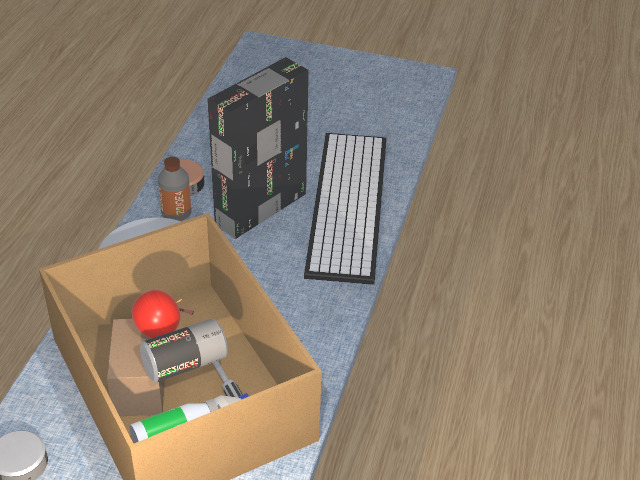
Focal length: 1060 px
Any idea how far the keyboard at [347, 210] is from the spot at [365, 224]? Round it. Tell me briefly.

It's about 5 cm.

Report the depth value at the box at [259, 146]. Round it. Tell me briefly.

It's 193 cm away.

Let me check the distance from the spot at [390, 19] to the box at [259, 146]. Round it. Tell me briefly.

Estimated: 209 cm.

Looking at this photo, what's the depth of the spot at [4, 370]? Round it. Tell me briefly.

The camera is 261 cm from the spot at [4, 370].

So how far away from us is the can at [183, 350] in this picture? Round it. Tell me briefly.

Depth: 161 cm.

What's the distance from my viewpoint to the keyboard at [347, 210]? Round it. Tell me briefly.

Maybe 207 cm.

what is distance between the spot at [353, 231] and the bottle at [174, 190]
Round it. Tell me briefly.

~35 cm

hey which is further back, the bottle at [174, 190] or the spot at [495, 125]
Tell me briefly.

That would be the spot at [495, 125].

